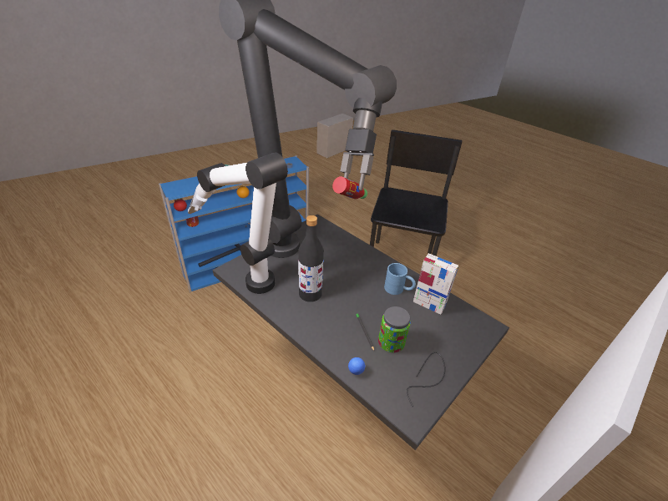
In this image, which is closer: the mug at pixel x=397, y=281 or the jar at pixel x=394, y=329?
The jar
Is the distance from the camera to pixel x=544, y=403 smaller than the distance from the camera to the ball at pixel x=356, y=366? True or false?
False
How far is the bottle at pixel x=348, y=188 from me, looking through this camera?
About 1.073 metres
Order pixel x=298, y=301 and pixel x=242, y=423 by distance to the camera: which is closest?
Pixel x=298, y=301
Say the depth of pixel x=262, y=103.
About 1.155 metres
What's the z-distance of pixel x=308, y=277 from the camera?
About 1.214 metres
